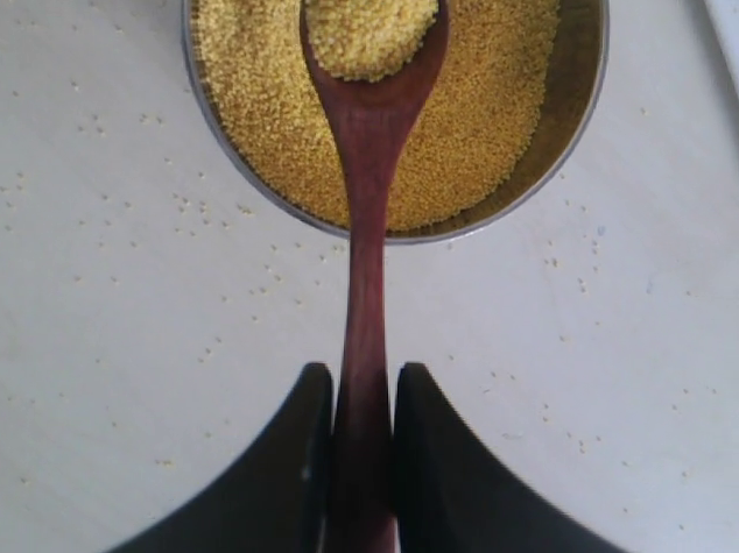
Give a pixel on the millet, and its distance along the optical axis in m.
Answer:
[498, 103], 0.212 m

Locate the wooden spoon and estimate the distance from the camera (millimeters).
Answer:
[366,266], 115 millimeters

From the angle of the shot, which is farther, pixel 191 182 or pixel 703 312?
pixel 703 312

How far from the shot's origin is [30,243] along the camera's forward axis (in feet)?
0.749

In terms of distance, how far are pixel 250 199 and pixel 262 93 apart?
62 millimetres

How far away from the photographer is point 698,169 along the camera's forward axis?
0.915 feet

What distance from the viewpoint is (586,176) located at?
26.8 cm

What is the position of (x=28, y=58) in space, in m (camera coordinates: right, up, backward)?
(-0.131, 0.084, -0.219)

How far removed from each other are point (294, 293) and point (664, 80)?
19.9 centimetres

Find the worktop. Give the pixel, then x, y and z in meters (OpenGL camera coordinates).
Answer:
(114,290), at (-0.104, -0.006, -0.237)

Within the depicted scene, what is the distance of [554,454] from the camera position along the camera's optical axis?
287mm

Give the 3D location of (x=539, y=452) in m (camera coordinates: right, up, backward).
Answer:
(0.082, -0.085, -0.285)

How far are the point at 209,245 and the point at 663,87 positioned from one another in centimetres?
22.0

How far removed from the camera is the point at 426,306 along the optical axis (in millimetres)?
263

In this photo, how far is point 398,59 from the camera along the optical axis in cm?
13.1

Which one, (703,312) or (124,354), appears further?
(703,312)

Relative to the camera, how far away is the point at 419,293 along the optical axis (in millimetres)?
261

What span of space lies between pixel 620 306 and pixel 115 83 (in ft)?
0.808

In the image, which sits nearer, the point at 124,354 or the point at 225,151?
the point at 225,151

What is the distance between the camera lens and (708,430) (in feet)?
0.991
